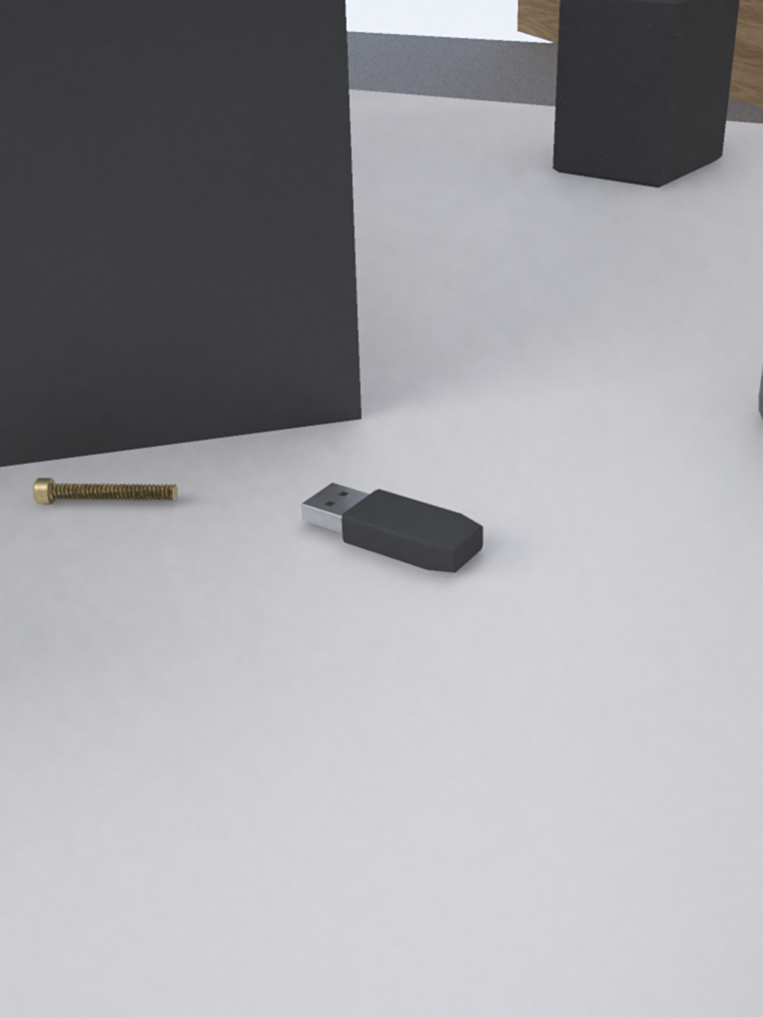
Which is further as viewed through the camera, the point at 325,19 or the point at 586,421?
the point at 586,421

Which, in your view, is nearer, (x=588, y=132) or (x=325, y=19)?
(x=325, y=19)

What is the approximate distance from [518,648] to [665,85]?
341mm

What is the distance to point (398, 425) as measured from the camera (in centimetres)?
31.5

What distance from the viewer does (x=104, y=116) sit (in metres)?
0.267

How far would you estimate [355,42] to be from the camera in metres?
4.858

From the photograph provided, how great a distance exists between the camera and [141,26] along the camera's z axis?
0.854 ft

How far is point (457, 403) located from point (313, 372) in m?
0.042

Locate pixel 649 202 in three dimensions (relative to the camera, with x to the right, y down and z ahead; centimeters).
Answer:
(11.0, -12.6, 49.4)

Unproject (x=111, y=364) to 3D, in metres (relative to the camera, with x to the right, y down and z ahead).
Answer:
(-0.066, -0.035, 0.295)

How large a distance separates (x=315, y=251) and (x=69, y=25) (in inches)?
2.94

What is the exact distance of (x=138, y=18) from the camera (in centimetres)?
26.0

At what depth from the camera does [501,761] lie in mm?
201

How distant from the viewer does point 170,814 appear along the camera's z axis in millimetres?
192

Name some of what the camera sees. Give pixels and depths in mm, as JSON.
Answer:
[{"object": "plug", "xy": [396, 526], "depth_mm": 255}]

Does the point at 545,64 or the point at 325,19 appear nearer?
the point at 325,19

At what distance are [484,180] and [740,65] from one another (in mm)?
3461

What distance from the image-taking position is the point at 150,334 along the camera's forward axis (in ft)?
0.963
